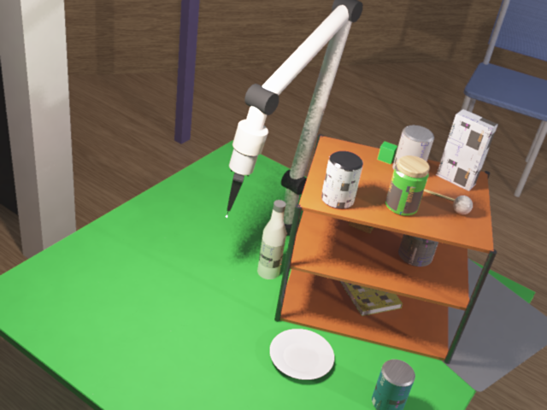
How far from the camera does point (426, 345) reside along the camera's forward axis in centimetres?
170.1

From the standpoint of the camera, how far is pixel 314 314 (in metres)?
1.736

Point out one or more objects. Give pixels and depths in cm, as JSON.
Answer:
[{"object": "can", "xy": [342, 179], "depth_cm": 146.7}, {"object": "bottle", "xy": [273, 243], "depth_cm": 176.1}]

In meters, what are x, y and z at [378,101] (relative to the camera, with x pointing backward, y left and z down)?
(-4.089, -0.621, -0.616)

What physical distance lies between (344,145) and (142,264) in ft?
2.009

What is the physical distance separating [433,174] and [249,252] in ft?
1.809

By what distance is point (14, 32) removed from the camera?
6.769 ft

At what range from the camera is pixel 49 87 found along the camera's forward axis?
7.274ft

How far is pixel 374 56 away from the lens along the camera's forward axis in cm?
447.2

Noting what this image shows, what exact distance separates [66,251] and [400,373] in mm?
918

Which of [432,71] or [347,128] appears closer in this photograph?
[347,128]

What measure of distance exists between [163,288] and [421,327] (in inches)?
26.14

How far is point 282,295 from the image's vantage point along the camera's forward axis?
5.437ft

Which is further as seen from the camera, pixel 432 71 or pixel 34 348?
pixel 432 71

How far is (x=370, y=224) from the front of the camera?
149.4 centimetres

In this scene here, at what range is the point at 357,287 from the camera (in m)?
1.813

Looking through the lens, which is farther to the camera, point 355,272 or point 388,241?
point 388,241

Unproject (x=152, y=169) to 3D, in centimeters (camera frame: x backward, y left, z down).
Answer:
(-322.6, 56.6, -16.6)
